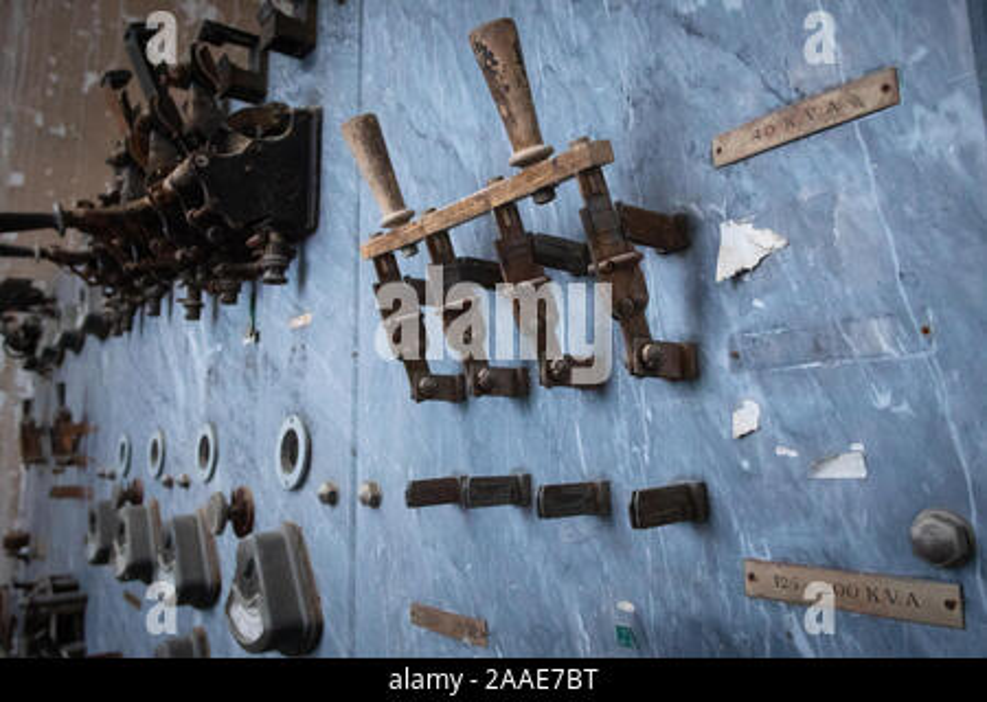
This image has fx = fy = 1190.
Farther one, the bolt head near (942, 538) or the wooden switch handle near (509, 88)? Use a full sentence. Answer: From the camera's viewpoint, the farther of the bolt head near (942, 538) and the wooden switch handle near (509, 88) is the wooden switch handle.
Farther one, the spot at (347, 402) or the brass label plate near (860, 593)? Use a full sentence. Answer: From the camera's viewpoint, the farther of the spot at (347, 402) and the brass label plate near (860, 593) is the spot at (347, 402).
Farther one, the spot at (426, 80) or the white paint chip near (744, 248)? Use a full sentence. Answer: From the camera's viewpoint, the farther of the spot at (426, 80) and the white paint chip near (744, 248) is the spot at (426, 80).
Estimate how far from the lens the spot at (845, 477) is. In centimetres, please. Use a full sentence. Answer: In this image, the depth of the spot at (845, 477) is roughly 70.1 centimetres.
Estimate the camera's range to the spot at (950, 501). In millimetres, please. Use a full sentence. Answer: Along the camera's viewing axis, the spot at (950, 501) is 657 millimetres out.
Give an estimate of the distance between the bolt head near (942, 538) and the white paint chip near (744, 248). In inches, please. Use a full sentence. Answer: distance from the bolt head near (942, 538) to the white paint chip near (744, 248) is roughly 8.5 inches
